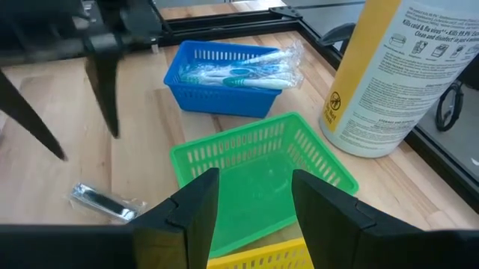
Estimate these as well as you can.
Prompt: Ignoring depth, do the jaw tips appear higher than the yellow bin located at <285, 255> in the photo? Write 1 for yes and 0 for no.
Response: 1

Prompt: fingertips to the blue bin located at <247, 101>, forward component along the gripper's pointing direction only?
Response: about 22.4 cm

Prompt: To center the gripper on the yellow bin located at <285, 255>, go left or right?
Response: right

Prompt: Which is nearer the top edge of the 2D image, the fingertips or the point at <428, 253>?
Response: the fingertips

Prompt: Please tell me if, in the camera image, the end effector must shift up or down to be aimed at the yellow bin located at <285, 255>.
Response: down

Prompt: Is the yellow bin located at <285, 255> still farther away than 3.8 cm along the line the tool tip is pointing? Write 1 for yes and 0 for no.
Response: 1

